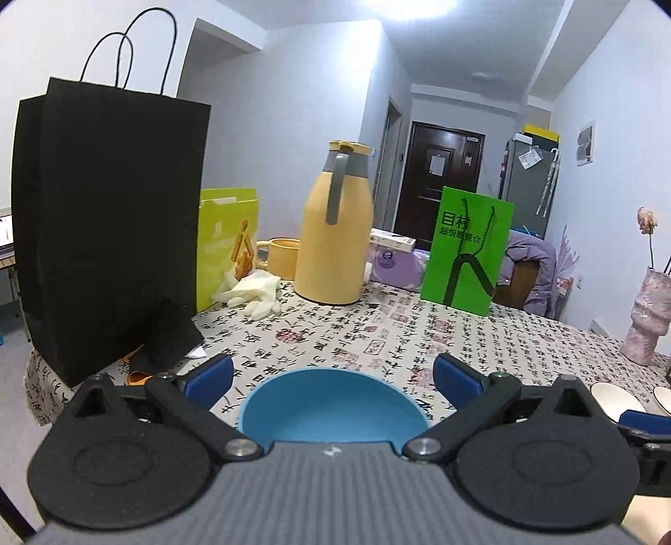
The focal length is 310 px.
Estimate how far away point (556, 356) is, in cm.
52.5
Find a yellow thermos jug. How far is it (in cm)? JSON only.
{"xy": [339, 208], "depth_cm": 56.1}
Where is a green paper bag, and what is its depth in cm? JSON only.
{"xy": [469, 243], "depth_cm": 67.4}
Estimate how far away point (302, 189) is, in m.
3.093
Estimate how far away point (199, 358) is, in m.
0.378
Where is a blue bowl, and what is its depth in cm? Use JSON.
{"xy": [306, 406], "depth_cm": 27.8}
